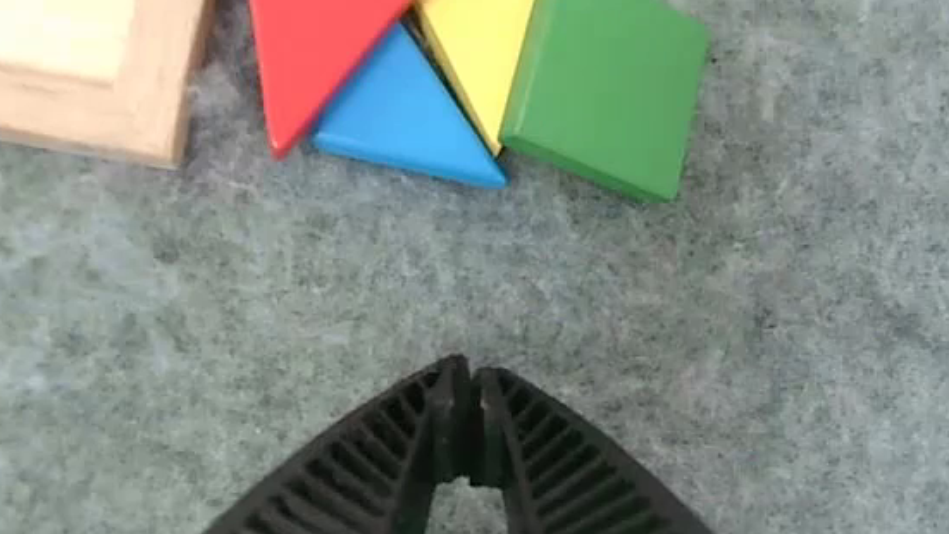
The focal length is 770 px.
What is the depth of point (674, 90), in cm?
14.7
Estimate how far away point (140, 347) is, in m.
0.129
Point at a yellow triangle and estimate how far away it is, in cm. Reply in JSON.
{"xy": [474, 7], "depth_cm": 14.3}
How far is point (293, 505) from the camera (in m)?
0.092
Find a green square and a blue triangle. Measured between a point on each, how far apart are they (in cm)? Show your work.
Green square: at (605, 86), depth ≈ 14.4 cm
Blue triangle: at (395, 116), depth ≈ 13.6 cm
Gap in the image plane ≈ 3.8 cm
Depth gap = 14.4 − 13.6 = 0.8 cm
Straight-line distance = √(gap in the image plane² + depth gap²) = √(3.8² + 0.8²) = 3.9 cm
